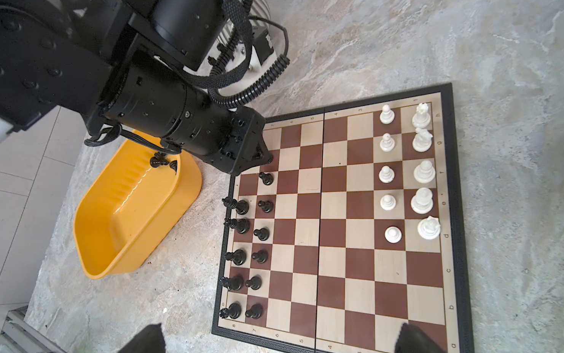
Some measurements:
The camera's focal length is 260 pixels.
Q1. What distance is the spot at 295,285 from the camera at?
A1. Roughly 12 in from the viewpoint.

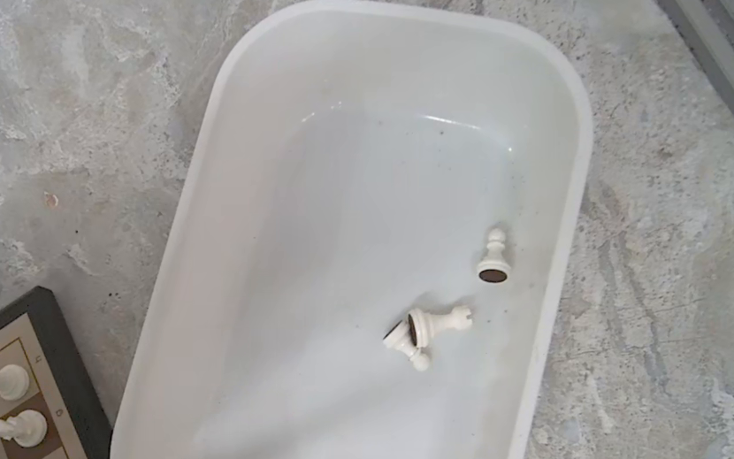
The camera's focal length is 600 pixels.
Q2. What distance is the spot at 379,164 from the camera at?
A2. Roughly 13 in from the viewpoint.

